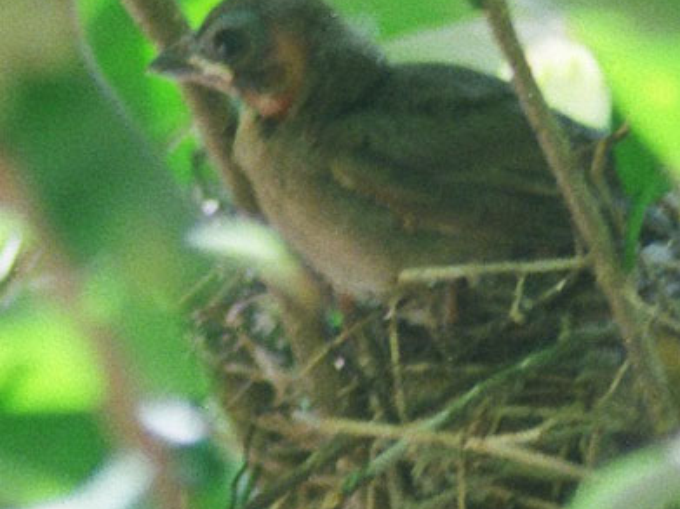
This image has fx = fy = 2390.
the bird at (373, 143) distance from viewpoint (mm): 558
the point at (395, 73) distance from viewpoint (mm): 583
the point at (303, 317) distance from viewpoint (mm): 528
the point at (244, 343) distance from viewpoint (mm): 541
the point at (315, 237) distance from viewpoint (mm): 563
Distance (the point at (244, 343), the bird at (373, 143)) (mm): 56
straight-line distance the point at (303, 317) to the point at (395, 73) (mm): 82
